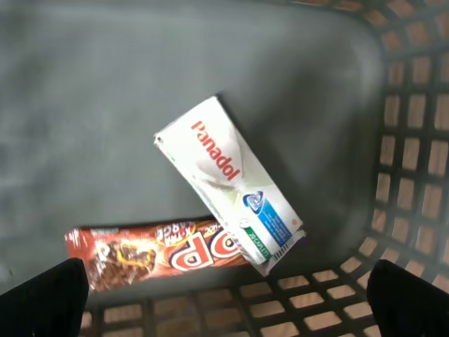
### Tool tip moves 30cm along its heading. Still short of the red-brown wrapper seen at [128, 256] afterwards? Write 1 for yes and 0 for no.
0

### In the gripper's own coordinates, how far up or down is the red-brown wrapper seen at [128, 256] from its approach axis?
down 8.7cm

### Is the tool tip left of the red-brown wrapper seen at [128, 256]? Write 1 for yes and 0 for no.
0

